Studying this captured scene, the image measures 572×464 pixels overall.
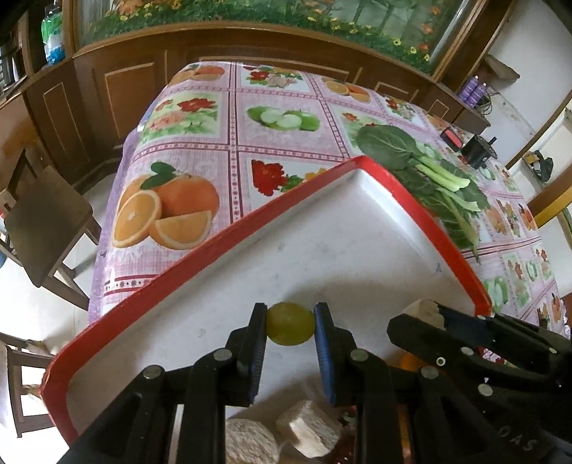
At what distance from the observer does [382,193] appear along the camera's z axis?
0.675 feet

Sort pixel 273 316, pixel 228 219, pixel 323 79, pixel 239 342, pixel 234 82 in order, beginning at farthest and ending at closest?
1. pixel 323 79
2. pixel 234 82
3. pixel 228 219
4. pixel 273 316
5. pixel 239 342

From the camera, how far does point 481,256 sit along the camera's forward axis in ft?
0.750

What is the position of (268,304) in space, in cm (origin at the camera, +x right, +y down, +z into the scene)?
(-1.0, 4.3, 13.6)

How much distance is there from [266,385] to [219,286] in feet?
0.210

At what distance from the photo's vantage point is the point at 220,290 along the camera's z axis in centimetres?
13.3

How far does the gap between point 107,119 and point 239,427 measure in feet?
3.985

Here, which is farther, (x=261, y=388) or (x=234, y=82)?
(x=234, y=82)

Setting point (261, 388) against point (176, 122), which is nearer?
point (261, 388)

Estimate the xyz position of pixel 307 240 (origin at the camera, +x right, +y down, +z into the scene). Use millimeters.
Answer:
(16, 6, 167)

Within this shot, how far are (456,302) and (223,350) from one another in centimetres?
21.8

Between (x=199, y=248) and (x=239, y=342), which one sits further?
(x=199, y=248)

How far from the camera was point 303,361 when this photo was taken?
0.403 ft

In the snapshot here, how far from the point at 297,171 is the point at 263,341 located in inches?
6.05

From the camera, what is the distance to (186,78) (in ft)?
0.841

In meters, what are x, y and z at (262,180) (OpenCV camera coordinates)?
(-0.020, -0.043, 0.192)

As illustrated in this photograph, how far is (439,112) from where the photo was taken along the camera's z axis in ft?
3.526

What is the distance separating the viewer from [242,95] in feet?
0.840

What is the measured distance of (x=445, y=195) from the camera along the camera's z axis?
245mm

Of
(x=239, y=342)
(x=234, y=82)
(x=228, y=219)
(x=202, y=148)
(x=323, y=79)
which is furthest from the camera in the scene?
(x=323, y=79)

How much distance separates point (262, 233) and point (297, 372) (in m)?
0.089

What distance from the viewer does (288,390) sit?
11.2 cm

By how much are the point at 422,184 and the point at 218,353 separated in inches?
10.36
